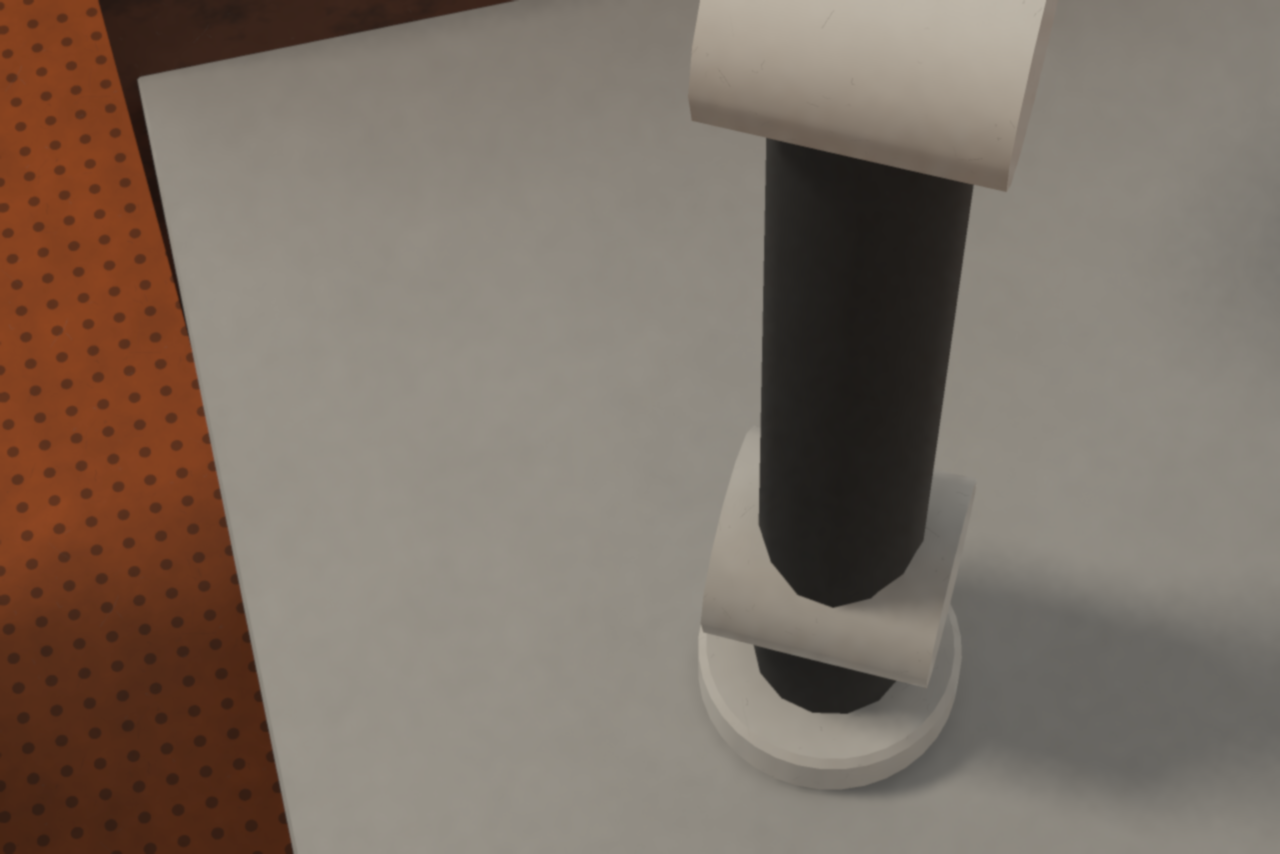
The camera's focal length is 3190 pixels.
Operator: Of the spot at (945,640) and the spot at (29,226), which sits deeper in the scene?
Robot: Farther: the spot at (29,226)
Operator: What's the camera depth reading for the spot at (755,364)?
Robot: It's roughly 1.74 metres from the lens.
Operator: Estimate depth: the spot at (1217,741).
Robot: The spot at (1217,741) sits about 1.63 metres away.
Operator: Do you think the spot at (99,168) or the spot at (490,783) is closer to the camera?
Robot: The closer one is the spot at (490,783).
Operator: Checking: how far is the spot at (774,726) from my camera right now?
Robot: Roughly 1.60 metres.
